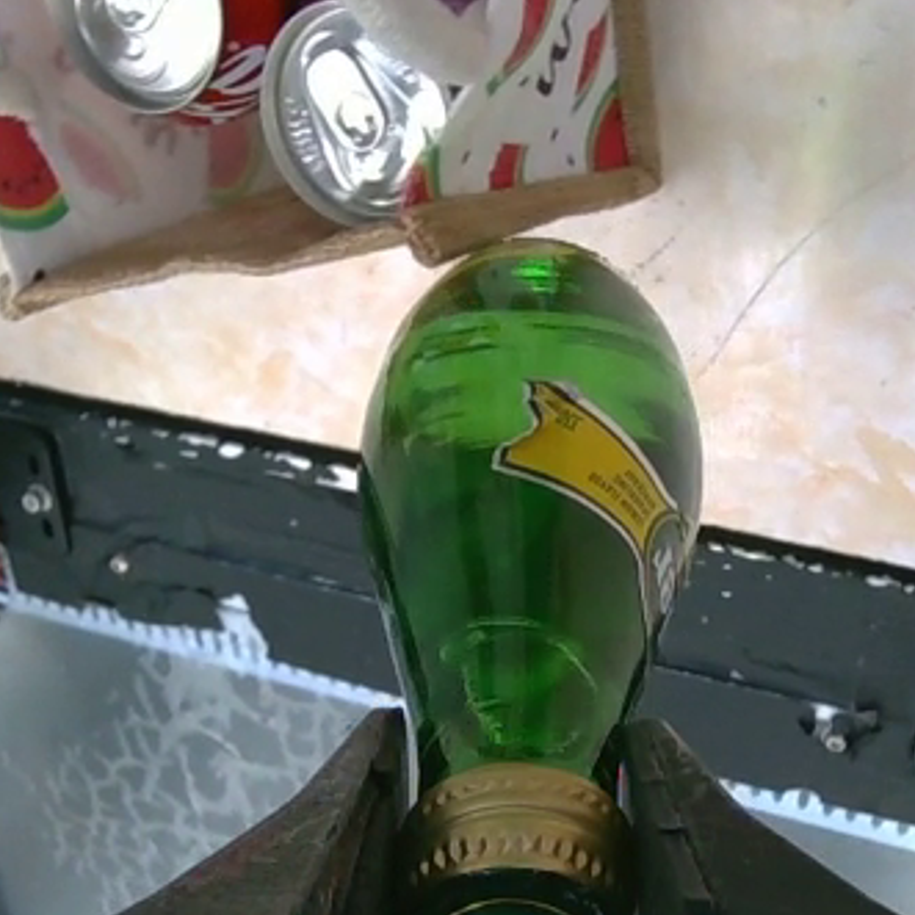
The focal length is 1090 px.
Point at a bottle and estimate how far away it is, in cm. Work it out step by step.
Pixel: (529, 515)
Endpoints: (388, 628), (659, 628)
Apparent size = 659 - 388 = 271 px
Real size ≈ 3.9 cm
Distance = focal length × real size / apparent size = 1090 × 3.9 / 271 = 15.7 cm
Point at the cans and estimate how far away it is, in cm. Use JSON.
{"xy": [349, 106], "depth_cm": 26.9}
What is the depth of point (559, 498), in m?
0.154
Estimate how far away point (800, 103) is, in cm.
33.8
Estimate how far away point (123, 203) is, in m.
0.312
